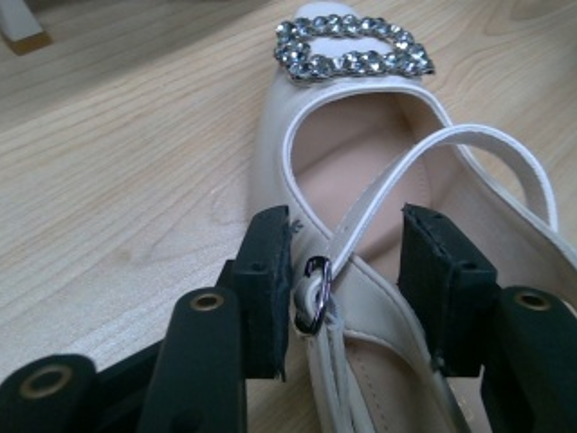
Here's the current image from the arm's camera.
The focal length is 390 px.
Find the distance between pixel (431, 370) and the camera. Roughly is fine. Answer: Around 8 centimetres.
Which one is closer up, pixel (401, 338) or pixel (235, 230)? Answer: Pixel (401, 338).
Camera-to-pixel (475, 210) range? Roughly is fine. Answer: Around 12 centimetres.
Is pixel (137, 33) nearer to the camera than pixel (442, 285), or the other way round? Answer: Pixel (442, 285).
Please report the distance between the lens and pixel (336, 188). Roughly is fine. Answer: Around 17 centimetres.
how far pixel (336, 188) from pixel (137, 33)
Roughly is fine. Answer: Around 12 centimetres.
